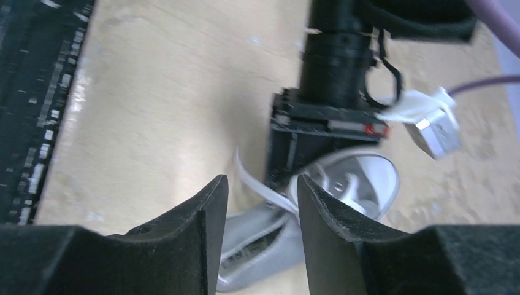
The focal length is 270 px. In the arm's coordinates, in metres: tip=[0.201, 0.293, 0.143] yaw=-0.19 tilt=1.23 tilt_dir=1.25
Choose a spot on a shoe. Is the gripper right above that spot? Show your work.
Shoe: at (362, 185)
Spot straight below the gripper: (219, 205)
Gap right in the picture ≈ 0.145 m
Gap up in the picture ≈ 0.022 m
Picture right, in the arm's axes = (cos(yaw), sin(yaw)) = (cos(-0.19), sin(-0.19)) = (0.982, -0.189)
Picture up, in the arm's axes = (-sin(yaw), cos(yaw)) = (0.189, 0.982)
Move = gap right × picture right + gap up × picture up = 0.145 × (0.982, -0.189) + 0.022 × (0.189, 0.982) = (0.147, -0.006) m
New position = tip + move = (0.201, 0.293) + (0.147, -0.006) = (0.348, 0.287) m
Distance to move = √(0.147² + (-0.006)²) = 0.147 m
Lined up (within 0.02 m)? 0.147 ≥ 0.02, so no
